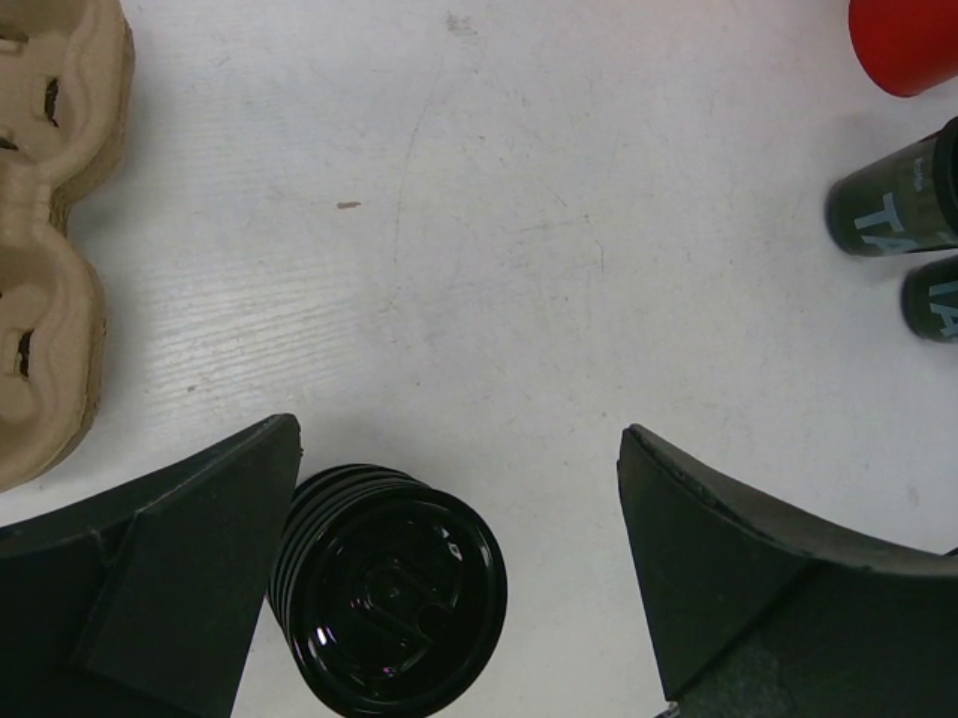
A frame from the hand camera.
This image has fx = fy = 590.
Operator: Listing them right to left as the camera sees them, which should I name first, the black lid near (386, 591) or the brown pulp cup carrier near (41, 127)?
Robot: the black lid
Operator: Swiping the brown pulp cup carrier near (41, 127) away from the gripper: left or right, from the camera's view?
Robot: left
